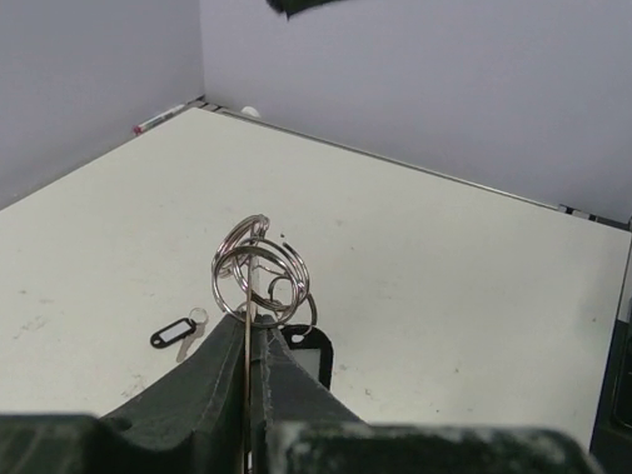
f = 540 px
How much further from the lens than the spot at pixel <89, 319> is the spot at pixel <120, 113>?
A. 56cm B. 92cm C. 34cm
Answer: C.
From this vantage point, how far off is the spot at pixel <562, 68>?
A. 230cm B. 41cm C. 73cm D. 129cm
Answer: C.
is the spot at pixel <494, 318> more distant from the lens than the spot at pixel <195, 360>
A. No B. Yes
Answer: B.
